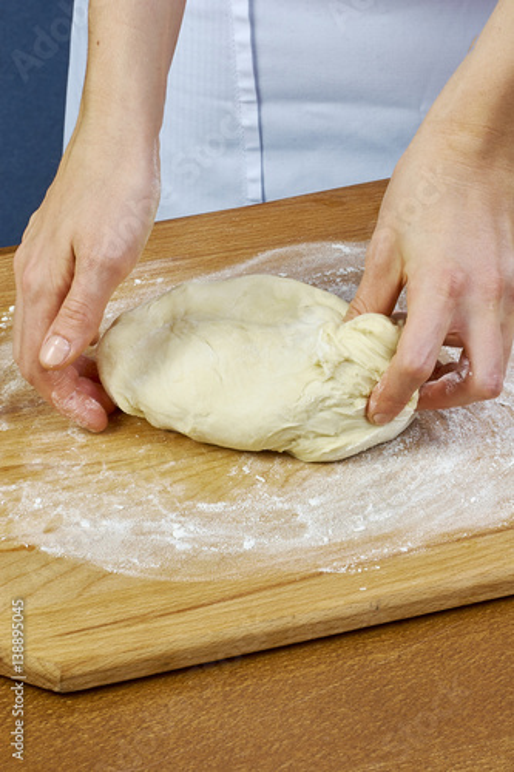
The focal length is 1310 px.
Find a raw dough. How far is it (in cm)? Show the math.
Position in the image: (252, 368)
Edge pixels: (101, 346), (415, 396)
Size in the image = √((415 − 101)² + (396 − 346)²) = 318 px
Real size ≈ 20.0 cm
Distance = focal length × real size / size in the image = 1310 × 20.0 / 318 = 82.4 cm
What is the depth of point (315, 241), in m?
1.00
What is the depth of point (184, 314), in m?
0.86
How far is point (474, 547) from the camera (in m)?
0.75
